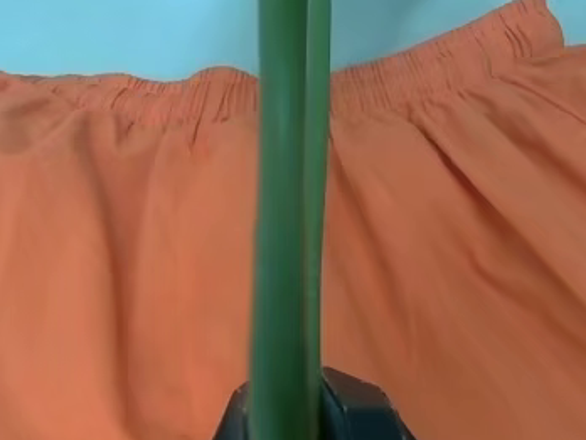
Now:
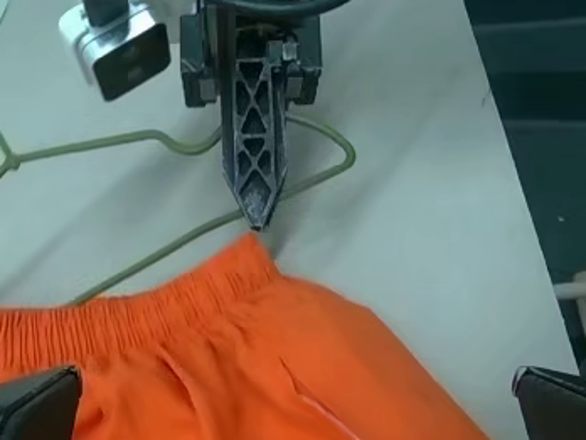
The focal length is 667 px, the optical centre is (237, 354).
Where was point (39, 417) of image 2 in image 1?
on the gripper
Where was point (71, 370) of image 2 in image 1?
on the gripper
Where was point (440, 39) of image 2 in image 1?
out of view
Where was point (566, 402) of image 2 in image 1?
on the gripper
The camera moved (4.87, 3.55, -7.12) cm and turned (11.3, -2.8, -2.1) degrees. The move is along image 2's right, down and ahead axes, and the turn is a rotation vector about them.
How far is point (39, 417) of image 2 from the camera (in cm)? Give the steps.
In image 1: it moves with the camera, so can't triangulate
Estimated depth ≈ 8.3 cm
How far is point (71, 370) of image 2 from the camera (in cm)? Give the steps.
In image 1: it moves with the camera, so can't triangulate
Estimated depth ≈ 10.0 cm
